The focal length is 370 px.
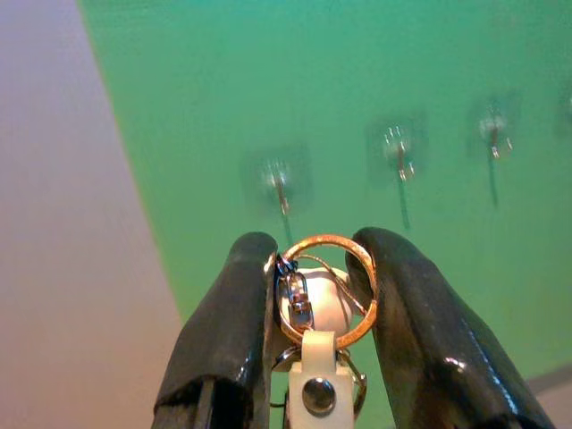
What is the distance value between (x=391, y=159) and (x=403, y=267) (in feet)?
0.68

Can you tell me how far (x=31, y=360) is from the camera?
26.9cm

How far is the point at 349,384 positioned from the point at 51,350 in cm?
28.2

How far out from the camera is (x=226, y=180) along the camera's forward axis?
0.802 feet

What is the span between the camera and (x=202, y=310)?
6.7cm

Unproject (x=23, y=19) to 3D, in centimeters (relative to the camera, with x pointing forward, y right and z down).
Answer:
(19.3, -14.2, -10.4)

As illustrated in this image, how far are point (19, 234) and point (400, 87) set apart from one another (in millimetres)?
273

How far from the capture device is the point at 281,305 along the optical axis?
3.48 inches

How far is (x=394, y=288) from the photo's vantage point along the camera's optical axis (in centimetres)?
7.3

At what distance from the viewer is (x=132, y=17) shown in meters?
0.20

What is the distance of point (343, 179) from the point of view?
26.5 cm

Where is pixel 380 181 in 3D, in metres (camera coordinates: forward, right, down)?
(0.273, 0.068, -0.024)

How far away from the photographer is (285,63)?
22.8 cm

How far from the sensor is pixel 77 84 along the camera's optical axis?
20.9cm

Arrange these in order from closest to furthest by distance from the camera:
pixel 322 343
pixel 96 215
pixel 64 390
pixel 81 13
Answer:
pixel 322 343
pixel 81 13
pixel 96 215
pixel 64 390

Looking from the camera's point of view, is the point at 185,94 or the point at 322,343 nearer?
the point at 322,343

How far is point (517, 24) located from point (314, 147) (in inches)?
6.68

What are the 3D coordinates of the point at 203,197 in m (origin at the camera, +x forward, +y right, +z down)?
(0.245, -0.058, -0.011)

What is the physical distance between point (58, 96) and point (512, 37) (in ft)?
0.99

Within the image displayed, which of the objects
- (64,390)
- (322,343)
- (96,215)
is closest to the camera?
(322,343)

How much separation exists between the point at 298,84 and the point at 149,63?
0.09m

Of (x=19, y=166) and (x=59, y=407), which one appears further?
(x=59, y=407)
